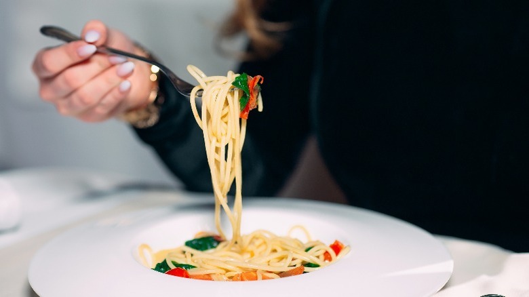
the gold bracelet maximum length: 7.3 centimeters
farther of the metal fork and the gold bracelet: the gold bracelet
